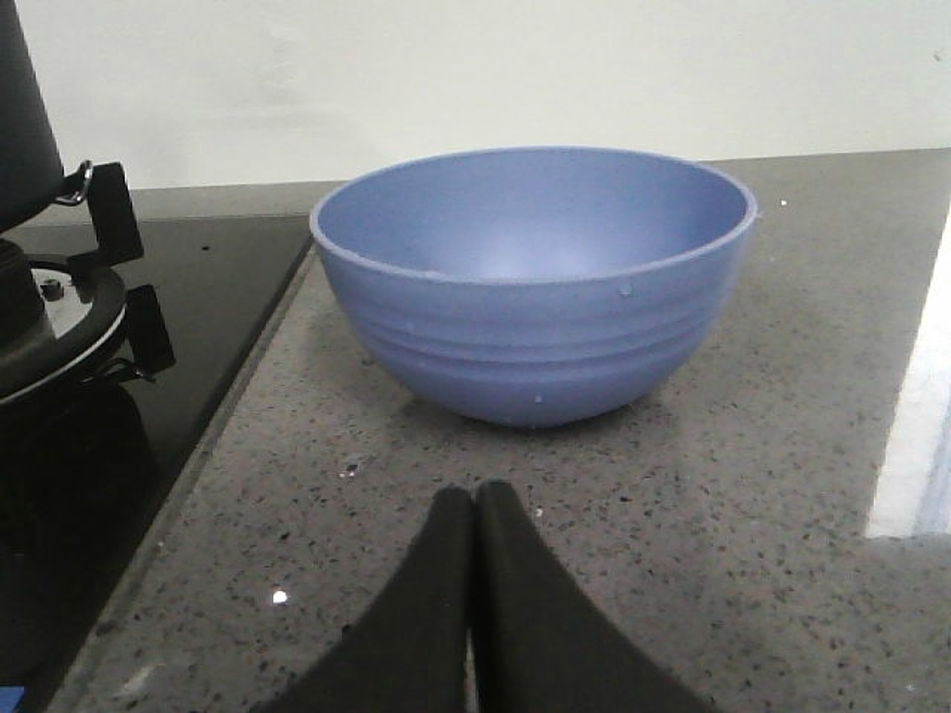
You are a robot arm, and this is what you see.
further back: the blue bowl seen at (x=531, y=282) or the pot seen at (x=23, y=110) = pot
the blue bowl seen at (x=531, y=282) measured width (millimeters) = 120
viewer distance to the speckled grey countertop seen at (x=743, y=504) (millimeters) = 218
